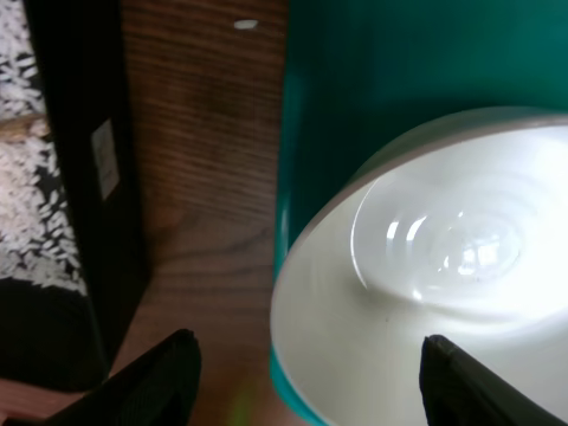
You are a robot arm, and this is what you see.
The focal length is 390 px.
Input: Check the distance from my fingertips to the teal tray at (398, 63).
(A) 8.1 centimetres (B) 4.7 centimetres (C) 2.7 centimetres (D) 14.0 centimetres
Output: A
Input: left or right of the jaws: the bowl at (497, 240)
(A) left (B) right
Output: B
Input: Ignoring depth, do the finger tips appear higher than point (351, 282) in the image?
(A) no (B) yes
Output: A
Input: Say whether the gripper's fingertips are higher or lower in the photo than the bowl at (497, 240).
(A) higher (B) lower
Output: B
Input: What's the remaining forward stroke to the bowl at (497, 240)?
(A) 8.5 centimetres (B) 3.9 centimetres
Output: B
